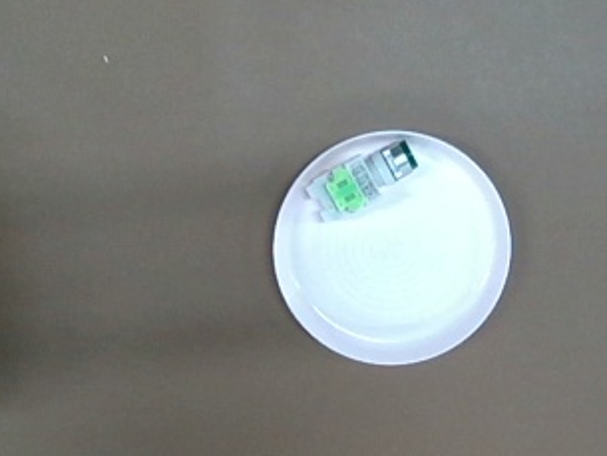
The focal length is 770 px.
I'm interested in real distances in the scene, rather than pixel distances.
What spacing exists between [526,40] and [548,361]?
256 mm

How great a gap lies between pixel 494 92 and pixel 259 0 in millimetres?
190

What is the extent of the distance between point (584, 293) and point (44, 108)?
0.451 metres

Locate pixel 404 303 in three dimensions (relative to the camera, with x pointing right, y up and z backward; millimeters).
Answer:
(83, -62, -620)

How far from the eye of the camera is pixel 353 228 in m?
0.615

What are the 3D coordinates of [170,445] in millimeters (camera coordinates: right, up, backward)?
(-115, -187, -655)

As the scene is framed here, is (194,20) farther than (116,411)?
No

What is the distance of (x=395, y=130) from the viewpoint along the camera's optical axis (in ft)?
1.976

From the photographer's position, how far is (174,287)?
0.634 metres

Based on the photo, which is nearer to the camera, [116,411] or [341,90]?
[341,90]

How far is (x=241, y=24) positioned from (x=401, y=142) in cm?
14.9

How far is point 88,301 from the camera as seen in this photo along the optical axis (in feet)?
2.100

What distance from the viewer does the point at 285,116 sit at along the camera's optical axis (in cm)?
60.8

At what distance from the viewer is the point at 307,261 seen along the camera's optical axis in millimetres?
619

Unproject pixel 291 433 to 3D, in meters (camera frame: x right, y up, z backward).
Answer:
(-0.010, -0.175, -0.646)

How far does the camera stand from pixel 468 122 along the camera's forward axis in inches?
23.57

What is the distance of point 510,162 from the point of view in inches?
23.68

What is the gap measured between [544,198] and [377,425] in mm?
232

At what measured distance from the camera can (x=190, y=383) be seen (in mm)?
645

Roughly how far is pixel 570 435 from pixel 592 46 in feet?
1.036
